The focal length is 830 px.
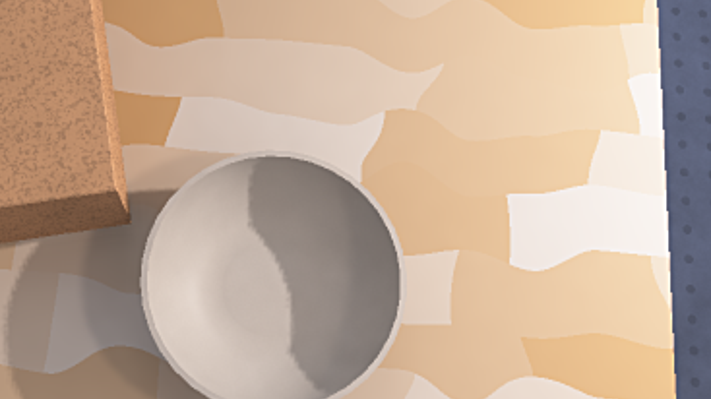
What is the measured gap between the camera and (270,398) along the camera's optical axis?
15.75 inches

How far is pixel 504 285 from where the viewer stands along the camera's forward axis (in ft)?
1.507

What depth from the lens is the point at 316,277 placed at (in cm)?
43.9

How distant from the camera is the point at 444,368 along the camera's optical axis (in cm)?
44.3

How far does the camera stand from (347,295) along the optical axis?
0.435 metres

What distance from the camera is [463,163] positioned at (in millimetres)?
473

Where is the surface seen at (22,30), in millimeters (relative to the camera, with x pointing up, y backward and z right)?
(79, -374, -156)

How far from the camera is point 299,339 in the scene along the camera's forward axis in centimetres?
42.9

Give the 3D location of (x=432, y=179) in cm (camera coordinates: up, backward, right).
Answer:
(1.1, -46.7, 4.2)

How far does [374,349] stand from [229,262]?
3.51 inches

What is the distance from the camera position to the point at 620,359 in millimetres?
460

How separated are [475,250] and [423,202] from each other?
38 mm
